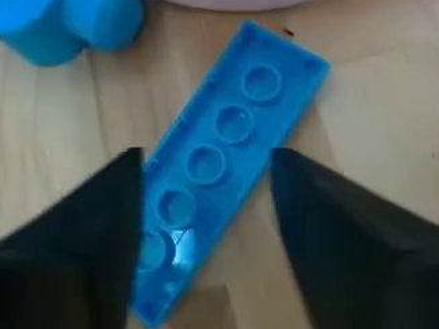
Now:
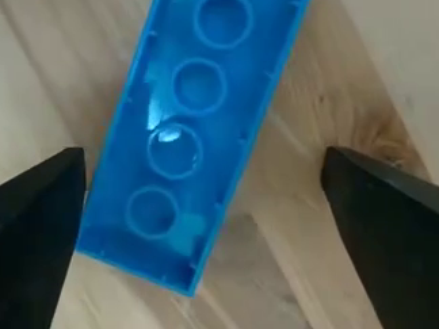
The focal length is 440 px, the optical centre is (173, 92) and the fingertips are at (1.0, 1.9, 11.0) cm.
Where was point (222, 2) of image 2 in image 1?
[237, 113]
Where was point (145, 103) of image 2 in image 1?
[166, 166]
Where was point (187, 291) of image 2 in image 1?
[152, 322]
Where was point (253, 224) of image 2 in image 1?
[226, 295]
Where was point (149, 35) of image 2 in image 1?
[184, 122]
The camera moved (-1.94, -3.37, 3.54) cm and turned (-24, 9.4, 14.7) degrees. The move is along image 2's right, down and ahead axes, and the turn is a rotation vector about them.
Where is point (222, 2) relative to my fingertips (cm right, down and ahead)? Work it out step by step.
Same point in image 1: (237, 113)
Lens distortion: small
Without the rotation = (237, 113) rotated by (24, -9.4, -14.7) degrees = (145, -86)
Disparity in y = -86 − 2 = -88 px
Pixels from centre = -86 − 92 = -178 px
Depth = (focal length × move down − pixels from centre × move ahead) ÷ disparity = (440 × (-3.37) − (-178) × 3.54) ÷ (-88) = (-1482.8 − (-630.12)) ÷ (-88) = -852.68 ÷ (-88) = 9.7 cm
Right of the camera = (x − centre x) × depth ÷ focal length = (222 − 173) × 9.7 ÷ 440 = 1.1 cm
Down from the camera = (y − centre y) × depth ÷ focal length = (2 − 92) × 9.7 ÷ 440 = -2.0 cm
Offset = (right, down, depth) − fingertips = (1.1, -2.0, 9.7) − (1.0, 1.9, 11.0) = (0.1, -3.9, -1.3) cm
Between the fingers? no
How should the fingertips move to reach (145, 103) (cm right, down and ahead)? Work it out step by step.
Same point in image 1: (166, 166)
Lens distortion: small
Without the rotation = (166, 166) rotated by (24, -9.4, -14.7) degrees = (87, -11)
Disparity in y = -11 − 103 = -114 px
Pixels from centre = -11 − 92 = -103 px
Depth = (focal length × move down − pixels from centre × move ahead) ÷ disparity = (440 × (-3.37) − (-103) × 3.54) ÷ (-114) = (-1482.8 − (-364.62)) ÷ (-114) = -1118.18 ÷ (-114) = 9.8 cm
Right of the camera = (x − centre x) × depth ÷ focal length = (145 − 173) × 9.8 ÷ 440 = -0.6 cm
Down from the camera = (y − centre y) × depth ÷ focal length = (103 − 92) × 9.8 ÷ 440 = 0.2 cm
Offset = (right, down, depth) − fingertips = (-0.6, 0.2, 9.8) − (1.0, 1.9, 11.0) = (-1.6, -1.7, -1.2) cm
Between the fingers? no
